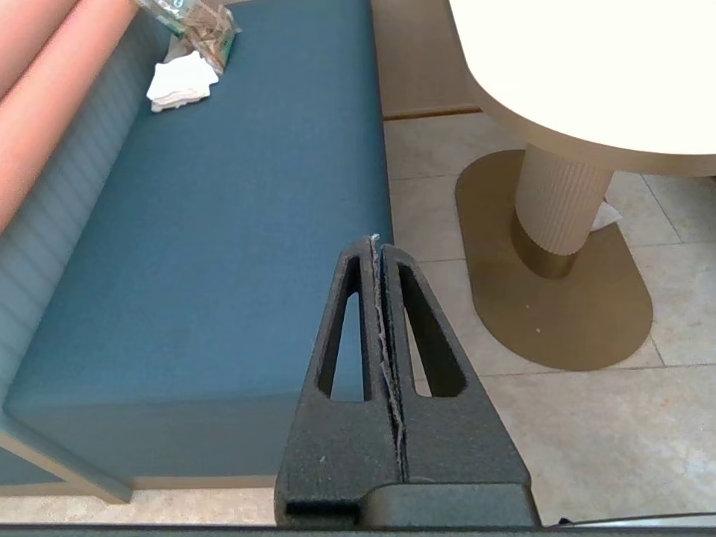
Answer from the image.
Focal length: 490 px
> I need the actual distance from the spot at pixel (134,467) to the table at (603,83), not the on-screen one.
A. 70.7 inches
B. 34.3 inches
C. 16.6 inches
B
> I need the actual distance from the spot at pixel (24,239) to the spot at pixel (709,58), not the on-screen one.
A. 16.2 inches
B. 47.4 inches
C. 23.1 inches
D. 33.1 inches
D
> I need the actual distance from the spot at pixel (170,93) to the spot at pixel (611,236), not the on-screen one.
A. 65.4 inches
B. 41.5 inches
B
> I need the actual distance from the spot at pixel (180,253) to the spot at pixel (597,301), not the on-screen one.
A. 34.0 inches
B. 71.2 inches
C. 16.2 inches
A
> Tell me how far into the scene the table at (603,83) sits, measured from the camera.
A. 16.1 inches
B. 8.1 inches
A
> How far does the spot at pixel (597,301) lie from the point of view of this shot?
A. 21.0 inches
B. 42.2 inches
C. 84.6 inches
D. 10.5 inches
B
